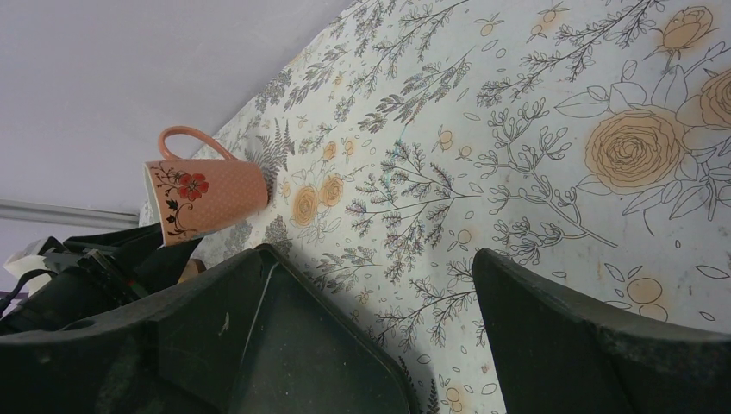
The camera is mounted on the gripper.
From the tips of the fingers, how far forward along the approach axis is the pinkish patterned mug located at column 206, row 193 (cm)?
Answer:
~16.2 cm.
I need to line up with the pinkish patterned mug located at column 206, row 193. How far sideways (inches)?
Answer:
Left 6.2 in.
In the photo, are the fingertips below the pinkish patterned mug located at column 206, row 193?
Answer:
Yes.
